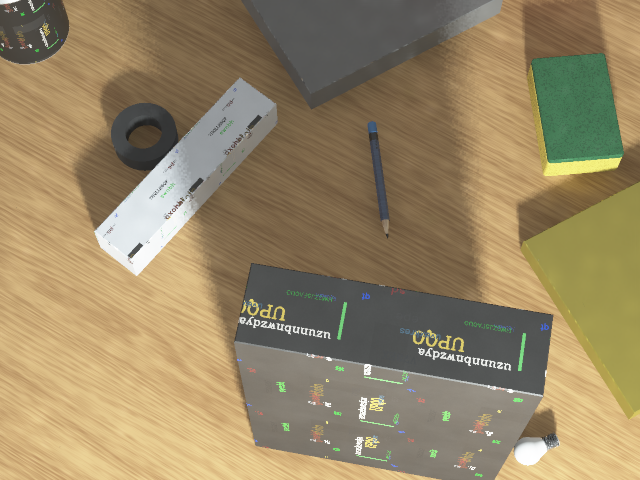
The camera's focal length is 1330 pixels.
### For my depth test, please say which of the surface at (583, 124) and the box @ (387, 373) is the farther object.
the surface at (583, 124)

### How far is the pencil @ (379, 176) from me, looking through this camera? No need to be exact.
115 cm

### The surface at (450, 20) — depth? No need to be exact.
118 cm

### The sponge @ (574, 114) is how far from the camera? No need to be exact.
114 cm

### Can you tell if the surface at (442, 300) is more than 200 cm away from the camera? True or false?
false

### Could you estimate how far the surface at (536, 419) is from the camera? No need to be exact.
108 cm

